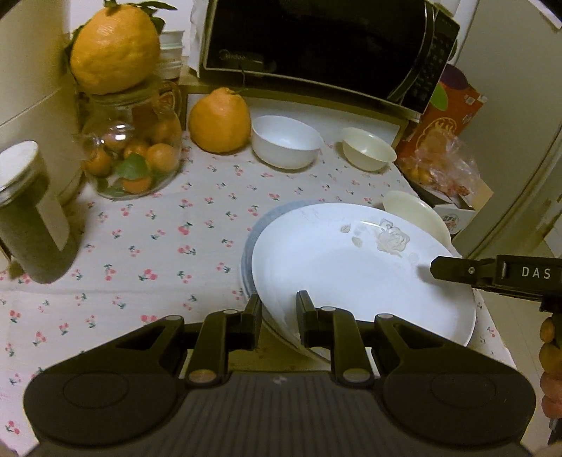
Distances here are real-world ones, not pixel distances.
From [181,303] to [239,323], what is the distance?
12.9cm

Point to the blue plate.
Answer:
[250,246]

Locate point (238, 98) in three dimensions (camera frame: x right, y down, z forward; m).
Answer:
(-0.056, -0.197, 0.327)

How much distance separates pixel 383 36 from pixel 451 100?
37.4cm

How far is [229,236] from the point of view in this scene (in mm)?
273

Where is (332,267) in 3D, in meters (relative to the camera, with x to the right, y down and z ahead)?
(0.043, 0.023, 0.206)

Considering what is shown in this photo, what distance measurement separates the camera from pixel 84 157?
0.711 feet

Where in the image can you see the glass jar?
[134, 151]

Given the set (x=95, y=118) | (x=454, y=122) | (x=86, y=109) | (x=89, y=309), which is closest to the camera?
(x=89, y=309)

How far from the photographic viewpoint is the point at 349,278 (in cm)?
20.1

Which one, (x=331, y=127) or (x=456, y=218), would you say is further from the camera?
(x=456, y=218)

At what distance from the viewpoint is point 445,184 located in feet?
2.009

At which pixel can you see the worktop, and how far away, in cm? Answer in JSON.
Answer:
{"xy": [148, 246], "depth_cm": 23.7}

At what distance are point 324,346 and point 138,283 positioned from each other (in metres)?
0.183

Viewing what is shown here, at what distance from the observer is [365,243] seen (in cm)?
22.4

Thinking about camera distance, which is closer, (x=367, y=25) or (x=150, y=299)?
(x=150, y=299)

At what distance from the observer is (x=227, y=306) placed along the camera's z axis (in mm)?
220

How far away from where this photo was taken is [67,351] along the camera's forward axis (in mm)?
150

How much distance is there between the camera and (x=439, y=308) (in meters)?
0.169
